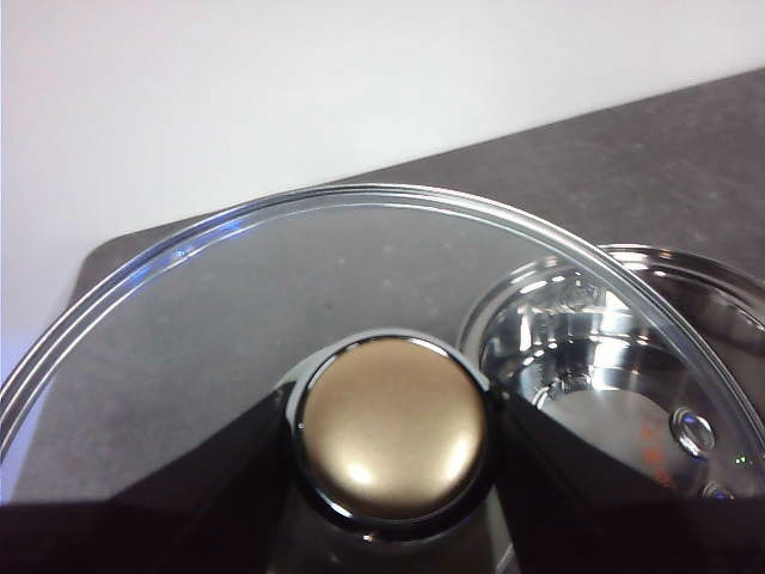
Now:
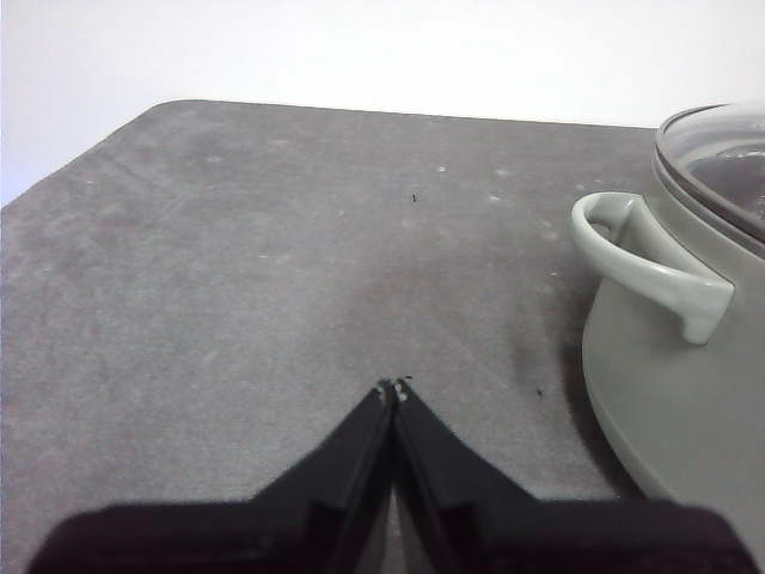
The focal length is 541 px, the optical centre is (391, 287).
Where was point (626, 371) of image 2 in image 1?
hidden
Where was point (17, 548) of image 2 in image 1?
out of view
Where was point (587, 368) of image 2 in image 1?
hidden
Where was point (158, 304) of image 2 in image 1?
hidden
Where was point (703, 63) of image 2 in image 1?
[522, 81]
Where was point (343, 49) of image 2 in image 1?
[228, 167]
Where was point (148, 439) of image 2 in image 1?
out of view
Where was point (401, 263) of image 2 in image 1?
hidden
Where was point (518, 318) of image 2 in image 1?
hidden
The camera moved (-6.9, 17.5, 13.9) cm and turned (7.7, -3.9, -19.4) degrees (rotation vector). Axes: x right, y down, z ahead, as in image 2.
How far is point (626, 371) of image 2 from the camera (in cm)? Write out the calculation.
In image 1: hidden, so can't triangulate
Estimated depth ≈ 23.0 cm
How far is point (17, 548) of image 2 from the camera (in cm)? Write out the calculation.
In image 1: out of view, so can't triangulate
Estimated depth ≈ 21.6 cm
